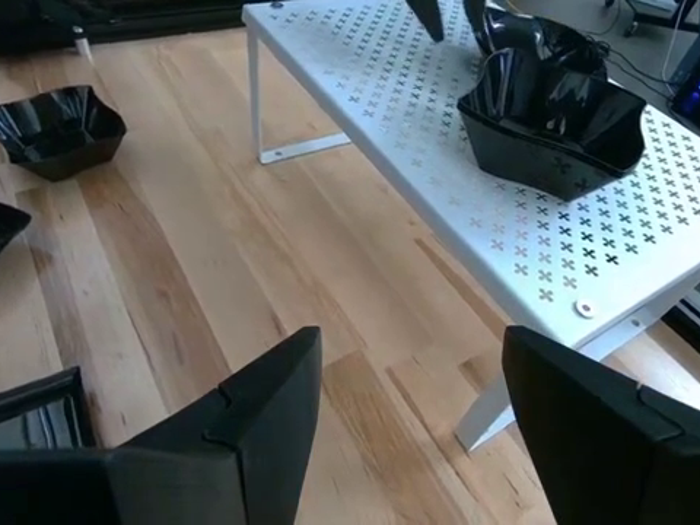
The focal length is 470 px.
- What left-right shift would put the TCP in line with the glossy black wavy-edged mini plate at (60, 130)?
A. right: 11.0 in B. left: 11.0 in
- B.
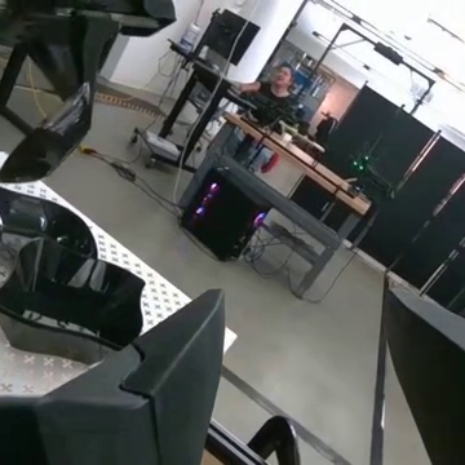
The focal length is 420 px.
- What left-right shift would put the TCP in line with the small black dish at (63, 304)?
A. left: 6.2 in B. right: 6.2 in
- A.
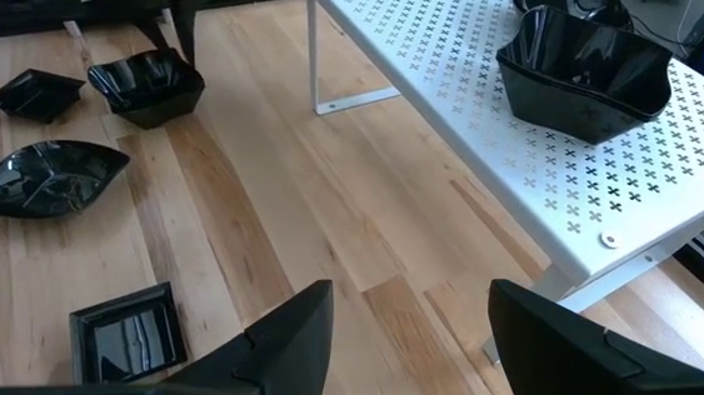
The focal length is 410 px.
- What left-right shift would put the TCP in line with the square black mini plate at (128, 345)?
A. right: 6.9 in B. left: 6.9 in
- B.
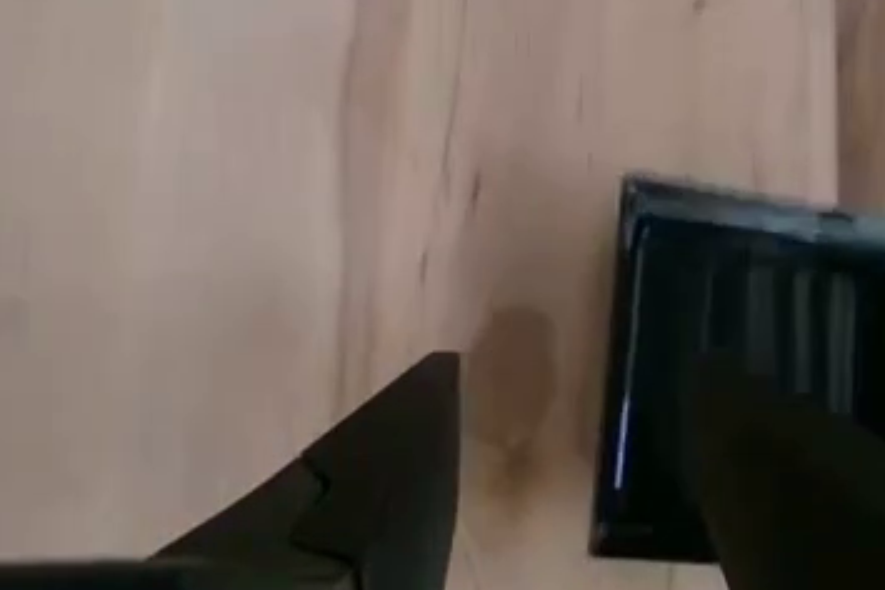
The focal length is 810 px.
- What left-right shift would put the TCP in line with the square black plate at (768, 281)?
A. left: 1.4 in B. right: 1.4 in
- B.
